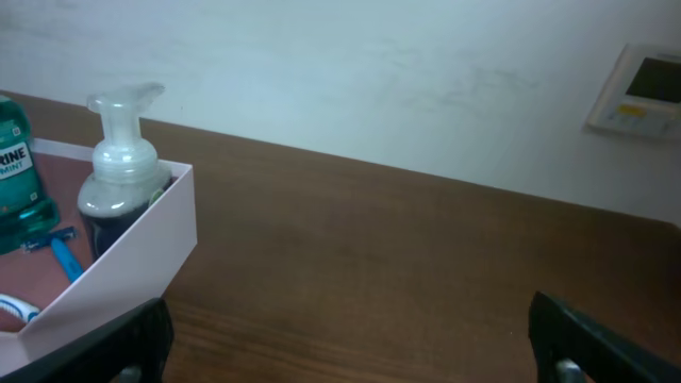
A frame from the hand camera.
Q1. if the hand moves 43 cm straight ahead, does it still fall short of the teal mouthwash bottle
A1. no

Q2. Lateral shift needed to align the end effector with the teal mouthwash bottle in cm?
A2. 29.3 to the left

